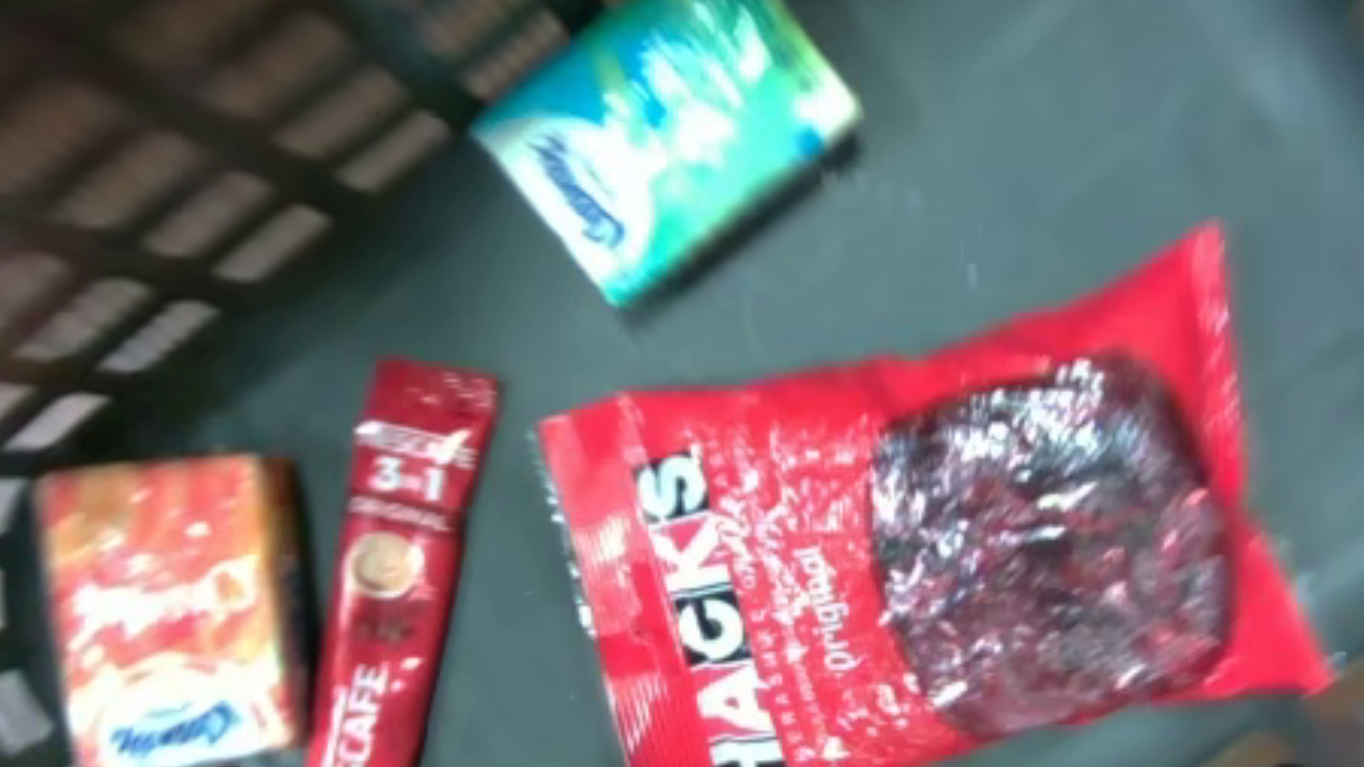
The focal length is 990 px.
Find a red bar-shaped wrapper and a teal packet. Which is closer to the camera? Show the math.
Red bar-shaped wrapper: pixel (431, 404), depth ≈ 25.1 cm
Teal packet: pixel (692, 104), depth ≈ 22.1 cm
Depths: 22.1 < 25.1
Answer: teal packet
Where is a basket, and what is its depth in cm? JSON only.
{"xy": [147, 210], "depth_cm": 19.4}
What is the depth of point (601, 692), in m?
0.259
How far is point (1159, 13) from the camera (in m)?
0.239
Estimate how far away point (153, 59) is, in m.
0.163
